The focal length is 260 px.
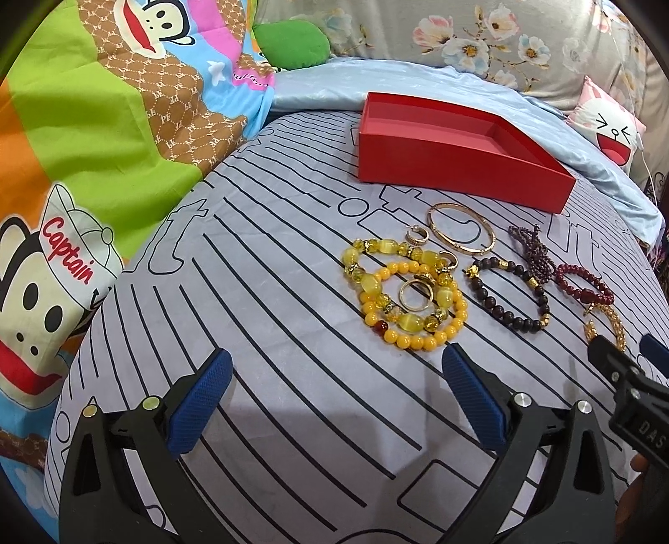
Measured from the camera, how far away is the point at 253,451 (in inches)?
3.82

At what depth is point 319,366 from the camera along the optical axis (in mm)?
127

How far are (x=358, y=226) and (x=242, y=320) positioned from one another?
0.360ft

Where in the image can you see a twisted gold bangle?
[615, 326]

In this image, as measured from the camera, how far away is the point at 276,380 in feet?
0.401

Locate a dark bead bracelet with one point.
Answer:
[488,303]

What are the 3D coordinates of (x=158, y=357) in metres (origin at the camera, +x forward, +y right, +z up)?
(0.125, -0.109, -0.052)

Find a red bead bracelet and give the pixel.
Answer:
(586, 291)

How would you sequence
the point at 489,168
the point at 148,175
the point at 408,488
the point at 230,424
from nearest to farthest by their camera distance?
1. the point at 408,488
2. the point at 230,424
3. the point at 489,168
4. the point at 148,175

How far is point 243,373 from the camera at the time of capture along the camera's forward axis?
12.4 cm

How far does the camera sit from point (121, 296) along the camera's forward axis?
0.153 metres

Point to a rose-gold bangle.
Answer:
(456, 247)

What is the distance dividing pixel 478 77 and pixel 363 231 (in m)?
1.229

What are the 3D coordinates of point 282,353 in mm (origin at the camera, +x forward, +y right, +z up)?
(132, -28, -44)

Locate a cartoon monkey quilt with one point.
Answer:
(105, 147)

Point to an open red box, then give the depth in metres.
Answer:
(459, 167), 0.204 metres

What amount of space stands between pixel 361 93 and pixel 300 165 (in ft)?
0.816

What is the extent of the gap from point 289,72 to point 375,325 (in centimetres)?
93.1

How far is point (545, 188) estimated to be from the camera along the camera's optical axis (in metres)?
0.192

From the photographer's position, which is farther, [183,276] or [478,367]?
[183,276]

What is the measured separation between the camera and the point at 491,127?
1.132 ft

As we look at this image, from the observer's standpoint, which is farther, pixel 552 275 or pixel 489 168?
pixel 489 168

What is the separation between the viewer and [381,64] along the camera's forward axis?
0.792 metres
